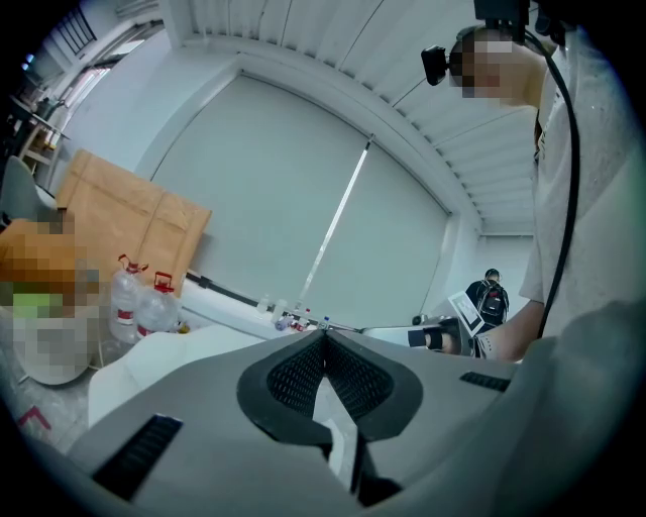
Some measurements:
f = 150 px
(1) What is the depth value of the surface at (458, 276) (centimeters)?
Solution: 193.9
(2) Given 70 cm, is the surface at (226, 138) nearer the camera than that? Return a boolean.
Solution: False
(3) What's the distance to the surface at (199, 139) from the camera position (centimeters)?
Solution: 101.6
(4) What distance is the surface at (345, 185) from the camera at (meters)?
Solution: 1.540
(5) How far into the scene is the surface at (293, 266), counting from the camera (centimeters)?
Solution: 140.2
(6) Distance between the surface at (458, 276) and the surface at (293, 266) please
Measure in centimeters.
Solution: 250.7
